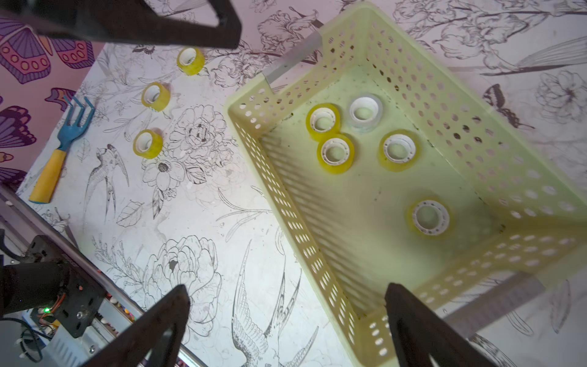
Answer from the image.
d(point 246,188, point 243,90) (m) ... 0.13
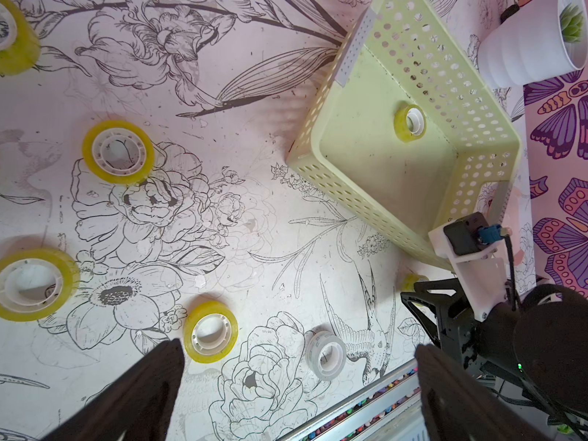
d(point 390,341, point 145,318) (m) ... 0.31
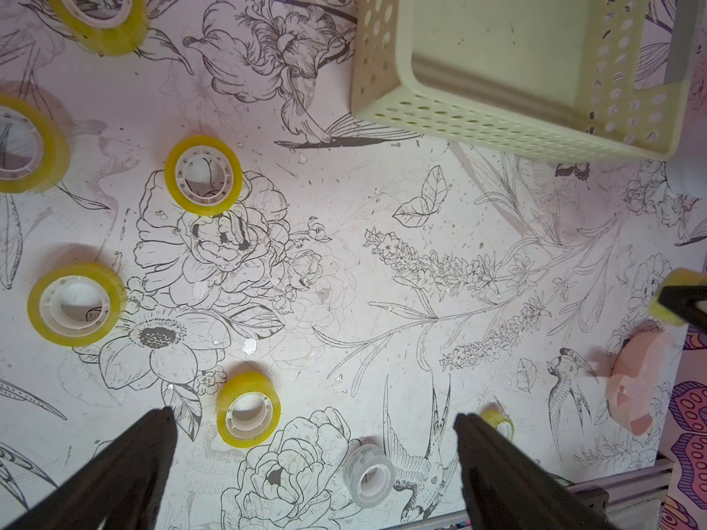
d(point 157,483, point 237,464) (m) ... 0.19
